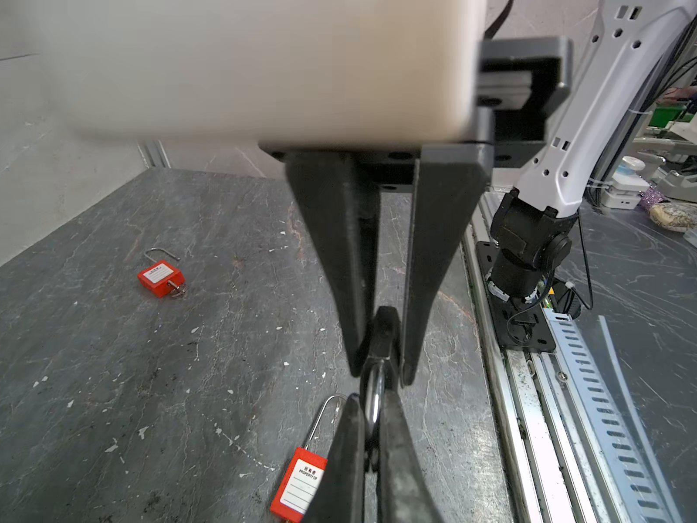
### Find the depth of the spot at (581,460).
0.274 m

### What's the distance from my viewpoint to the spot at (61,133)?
0.563 m

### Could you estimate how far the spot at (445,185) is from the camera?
0.077 m

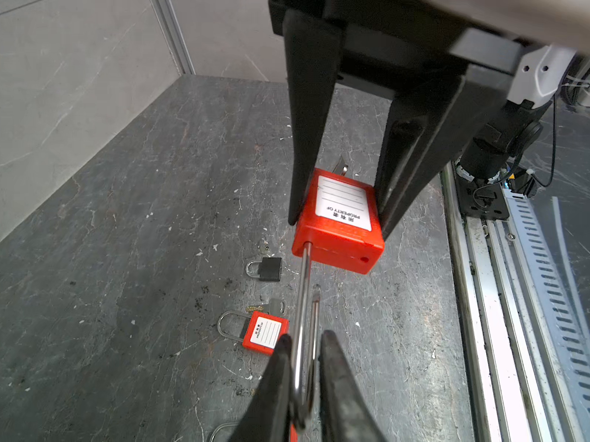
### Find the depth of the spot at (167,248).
0.402 m

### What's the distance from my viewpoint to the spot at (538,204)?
0.393 m

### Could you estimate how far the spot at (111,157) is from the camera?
0.539 m

